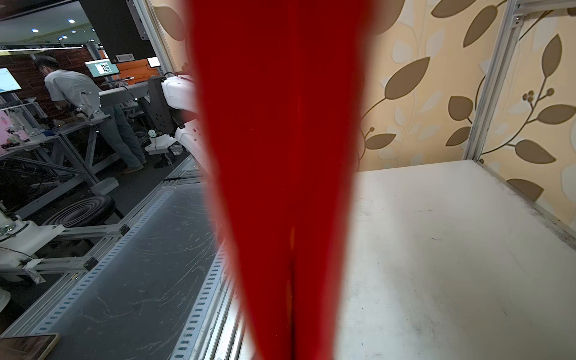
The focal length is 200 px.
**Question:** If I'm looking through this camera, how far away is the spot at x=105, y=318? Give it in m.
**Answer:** 0.485 meters

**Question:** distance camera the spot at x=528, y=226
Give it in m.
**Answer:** 0.447 meters

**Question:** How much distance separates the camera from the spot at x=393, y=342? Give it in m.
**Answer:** 0.339 meters

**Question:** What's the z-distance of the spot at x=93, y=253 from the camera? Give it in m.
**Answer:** 0.678 meters

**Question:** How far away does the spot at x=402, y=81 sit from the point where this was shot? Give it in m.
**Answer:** 0.644 meters

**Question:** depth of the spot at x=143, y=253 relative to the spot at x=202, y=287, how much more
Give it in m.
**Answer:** 0.139 meters

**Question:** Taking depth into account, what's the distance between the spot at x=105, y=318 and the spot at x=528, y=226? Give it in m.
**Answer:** 0.990 meters

